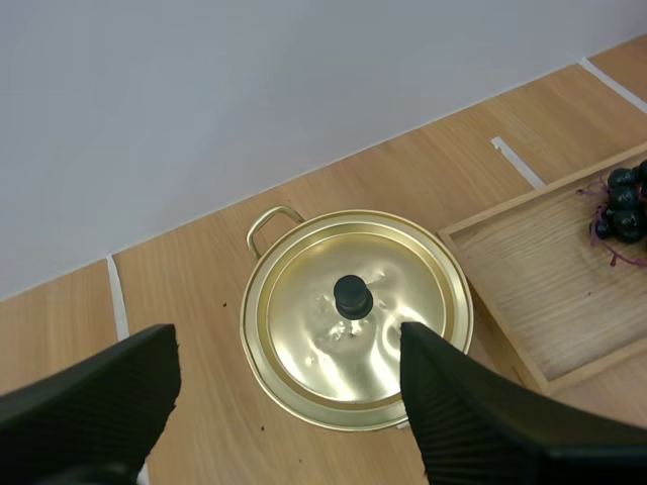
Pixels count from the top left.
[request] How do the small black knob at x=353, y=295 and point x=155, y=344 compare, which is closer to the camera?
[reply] Point x=155, y=344
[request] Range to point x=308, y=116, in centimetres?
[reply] Approximately 39.7 centimetres
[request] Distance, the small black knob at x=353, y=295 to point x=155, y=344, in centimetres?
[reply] Approximately 17.5 centimetres
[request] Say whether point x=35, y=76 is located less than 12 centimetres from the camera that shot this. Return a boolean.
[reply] False
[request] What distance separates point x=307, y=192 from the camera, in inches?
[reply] Approximately 17.6 inches
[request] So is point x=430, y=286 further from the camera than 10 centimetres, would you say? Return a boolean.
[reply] True
